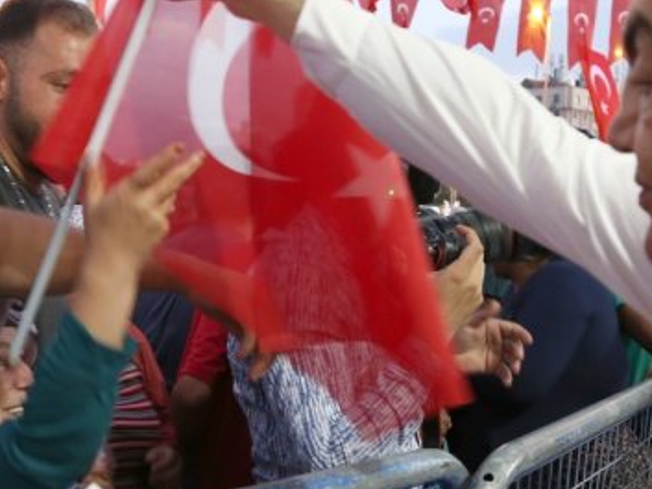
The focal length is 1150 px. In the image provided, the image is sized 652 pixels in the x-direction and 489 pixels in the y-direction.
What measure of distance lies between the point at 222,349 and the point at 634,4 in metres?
1.70

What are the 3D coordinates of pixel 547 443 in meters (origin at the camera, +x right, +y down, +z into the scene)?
(0.40, 0.36, 2.12)

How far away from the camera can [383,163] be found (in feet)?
6.09

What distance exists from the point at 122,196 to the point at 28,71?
0.92 meters

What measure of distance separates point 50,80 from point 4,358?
0.74 metres

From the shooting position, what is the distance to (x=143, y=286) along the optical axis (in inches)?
70.4

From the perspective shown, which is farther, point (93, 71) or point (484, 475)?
point (484, 475)

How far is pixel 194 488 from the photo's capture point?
2784 mm

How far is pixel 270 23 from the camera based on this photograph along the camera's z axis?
164cm

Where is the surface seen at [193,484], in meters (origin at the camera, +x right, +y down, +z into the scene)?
(-0.32, 0.58, 2.78)

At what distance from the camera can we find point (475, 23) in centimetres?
1059

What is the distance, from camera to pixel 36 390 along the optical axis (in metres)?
1.53

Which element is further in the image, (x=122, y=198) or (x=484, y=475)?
(x=484, y=475)

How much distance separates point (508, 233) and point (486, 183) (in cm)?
163

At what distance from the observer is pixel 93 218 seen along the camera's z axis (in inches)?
60.6

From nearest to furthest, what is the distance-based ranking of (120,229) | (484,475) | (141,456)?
1. (120,229)
2. (484,475)
3. (141,456)

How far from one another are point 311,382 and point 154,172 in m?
0.87

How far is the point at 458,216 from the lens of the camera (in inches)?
114

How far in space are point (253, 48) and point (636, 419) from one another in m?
1.80

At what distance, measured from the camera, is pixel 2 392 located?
180cm

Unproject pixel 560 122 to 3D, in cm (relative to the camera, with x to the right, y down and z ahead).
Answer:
(36, -19, 184)

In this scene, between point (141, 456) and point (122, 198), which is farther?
point (141, 456)

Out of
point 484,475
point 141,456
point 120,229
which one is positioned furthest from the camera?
point 141,456
